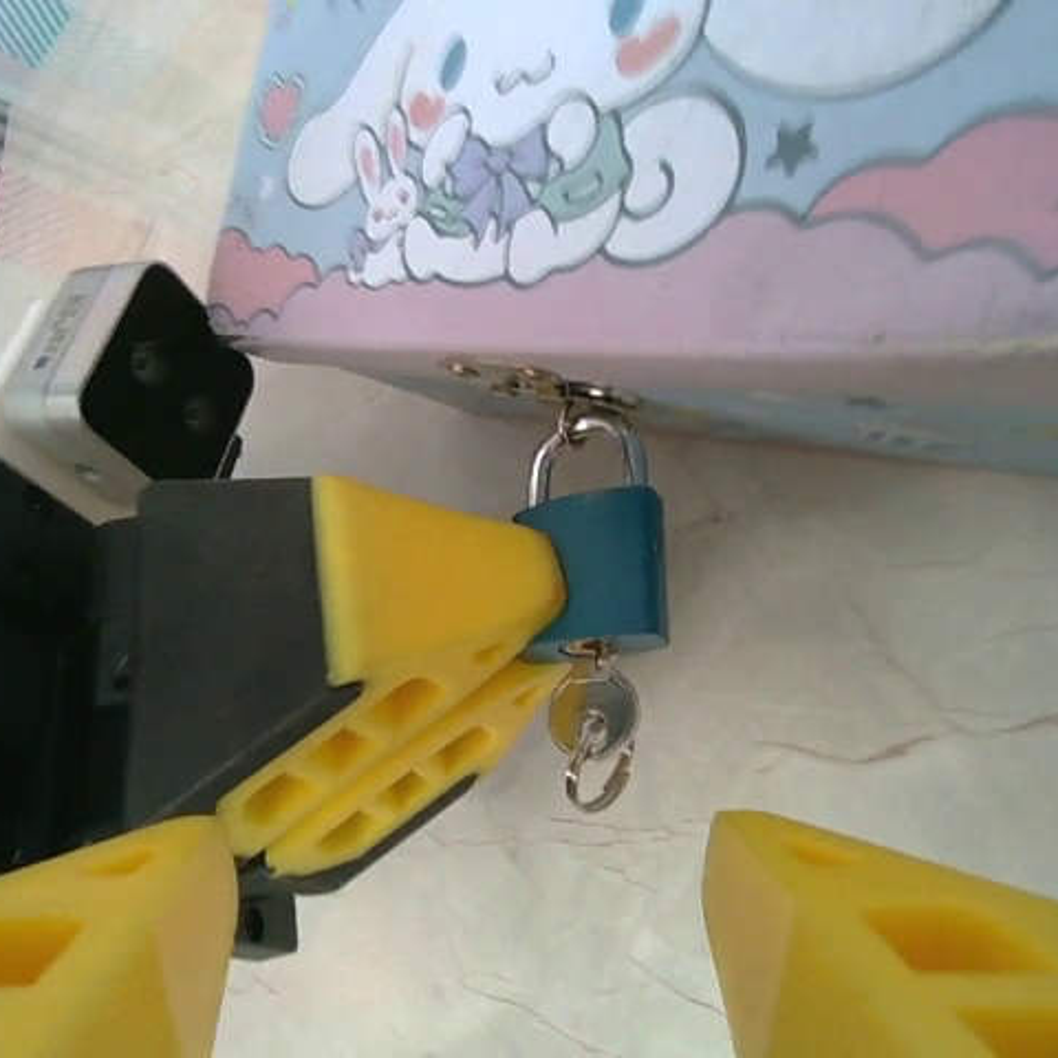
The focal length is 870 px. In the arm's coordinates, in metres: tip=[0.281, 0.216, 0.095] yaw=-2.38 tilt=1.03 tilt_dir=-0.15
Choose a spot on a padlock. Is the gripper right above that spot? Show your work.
Padlock: at (607, 530)
Spot straight below the gripper: (816, 826)
Gap right in the image ≈ -0.004 m
Gap up in the image ≈ 0.045 m
Image right, in the arm's axes = (cos(yaw), sin(yaw)) = (cos(-2.38), sin(-2.38)) = (-0.724, -0.690)
Image up, in the arm's axes = (-sin(yaw), cos(yaw)) = (0.690, -0.724)
Move = gap right × image right + gap up × image up = -0.004 × (-0.724, -0.690) + 0.045 × (0.690, -0.724) = (0.034, -0.030) m
Target = tip + move = (0.281, 0.216) + (0.034, -0.030) = (0.315, 0.186) m
Distance to move = √(0.034² + (-0.030)²) = 0.045 m
Lined up (within 0.02 m)? 0.045 ≥ 0.02, so no
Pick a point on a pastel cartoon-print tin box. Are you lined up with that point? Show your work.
Pastel cartoon-print tin box: at (867, 225)
Spot straight below the gripper: (816, 826)
Gap right in the image ≈ 0.047 m
Gap up in the image ≈ 0.059 m
Image right, in the arm's axes = (cos(yaw), sin(yaw)) = (cos(-2.38), sin(-2.38)) = (-0.724, -0.690)
Image up, in the arm's axes = (-sin(yaw), cos(yaw)) = (0.690, -0.724)
Move = gap right × image right + gap up × image up = 0.047 × (-0.724, -0.690) + 0.059 × (0.690, -0.724) = (0.007, -0.075) m
Target = tip + move = (0.281, 0.216) + (0.007, -0.075) = (0.288, 0.141) m
Distance to move = √(0.007² + (-0.075)²) = 0.075 m
Lined up (within 0.02 m)? 0.075 ≥ 0.02, so no
